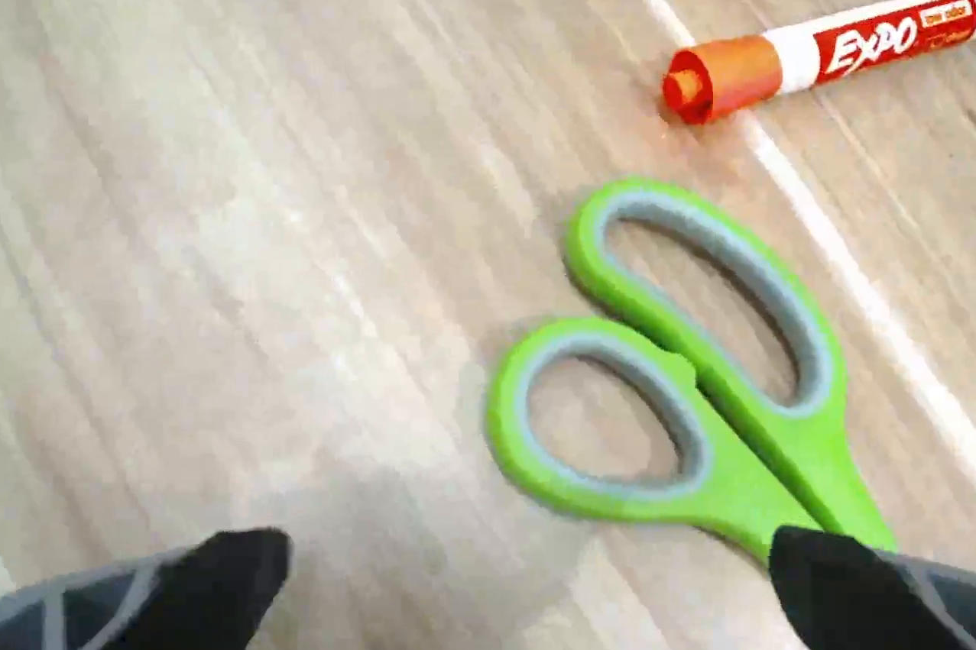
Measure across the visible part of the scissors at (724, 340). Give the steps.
Real span ~ 6.6 cm
Edges: (678, 522), (752, 234)
Span in pixels = sqrt((752 - 678)**2 + (522 - 234)**2) = 297 px
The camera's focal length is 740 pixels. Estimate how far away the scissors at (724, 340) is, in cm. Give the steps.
Depth = focal length * real span / span in pixels = 740 * 6.6 / 297 = 16.4 cm
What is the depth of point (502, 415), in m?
0.146
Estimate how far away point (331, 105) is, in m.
0.168
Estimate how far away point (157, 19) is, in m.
0.164
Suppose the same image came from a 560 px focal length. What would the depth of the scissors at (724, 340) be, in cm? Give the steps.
Depth = focal length * real span / span in pixels = 560 * 6.6 / 297 = 12.4 cm
